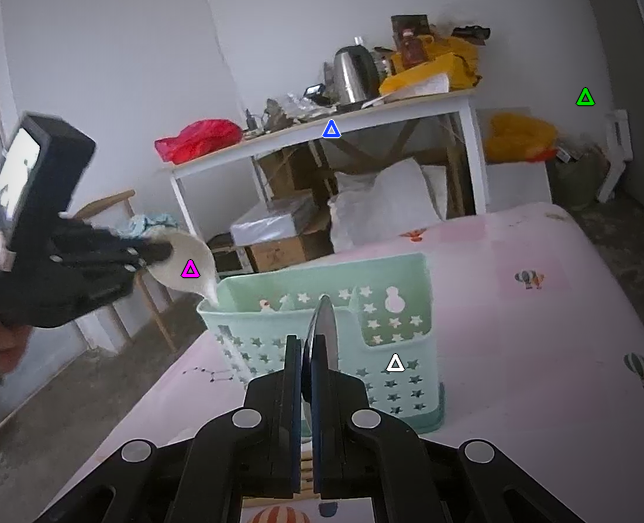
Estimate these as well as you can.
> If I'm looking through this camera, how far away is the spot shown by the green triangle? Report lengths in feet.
4.8 ft
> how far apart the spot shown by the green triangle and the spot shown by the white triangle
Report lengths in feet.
7.1 ft
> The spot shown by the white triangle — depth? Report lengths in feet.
0.7 ft
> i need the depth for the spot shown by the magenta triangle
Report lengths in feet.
0.9 ft
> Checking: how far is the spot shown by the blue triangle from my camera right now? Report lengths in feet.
3.0 ft
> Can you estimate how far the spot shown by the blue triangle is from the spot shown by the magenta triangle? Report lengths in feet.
2.5 ft
